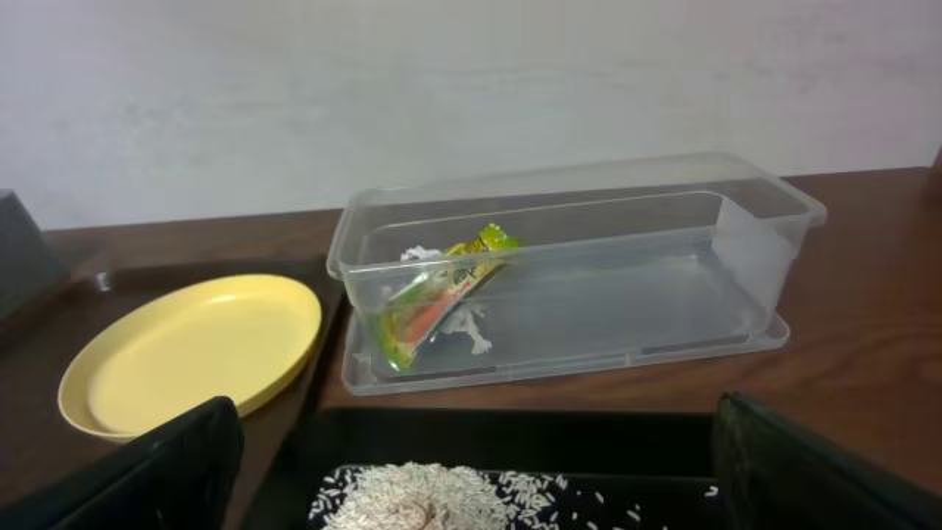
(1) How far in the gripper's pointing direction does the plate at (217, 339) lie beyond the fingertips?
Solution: 26.3 cm
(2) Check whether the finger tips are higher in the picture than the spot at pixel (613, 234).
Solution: no
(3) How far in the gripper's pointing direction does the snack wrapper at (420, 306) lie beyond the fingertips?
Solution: 21.9 cm
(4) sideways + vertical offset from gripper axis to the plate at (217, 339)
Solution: left: 21.1 cm and down: 15.2 cm
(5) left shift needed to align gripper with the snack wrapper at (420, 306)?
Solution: yes
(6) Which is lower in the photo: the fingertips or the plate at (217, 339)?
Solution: the fingertips
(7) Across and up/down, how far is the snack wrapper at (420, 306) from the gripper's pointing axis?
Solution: left: 3.4 cm and down: 9.5 cm
